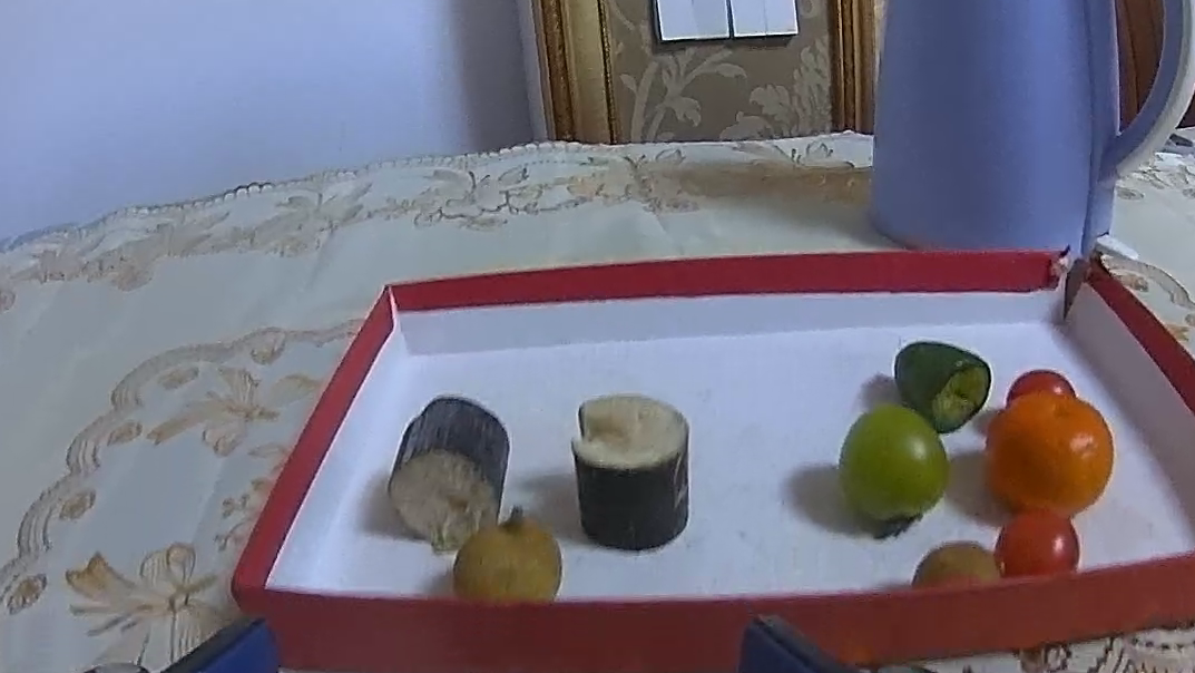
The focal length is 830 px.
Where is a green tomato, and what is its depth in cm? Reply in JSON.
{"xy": [890, 461], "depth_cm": 22.7}
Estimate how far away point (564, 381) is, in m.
0.334
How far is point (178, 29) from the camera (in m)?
0.829
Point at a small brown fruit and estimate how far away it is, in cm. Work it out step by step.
Location: (507, 563)
Edges: (457, 556), (560, 556)
Apparent size = 560 - 457 = 103 px
Physical size ≈ 2.8 cm
Depth = focal length * physical size / apparent size = 830 * 2.8 / 103 = 22.6 cm
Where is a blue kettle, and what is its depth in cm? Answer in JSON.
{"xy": [1001, 139], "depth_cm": 35.4}
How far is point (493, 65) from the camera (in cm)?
92.0
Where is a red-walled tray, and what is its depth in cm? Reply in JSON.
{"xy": [772, 351], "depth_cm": 33.2}
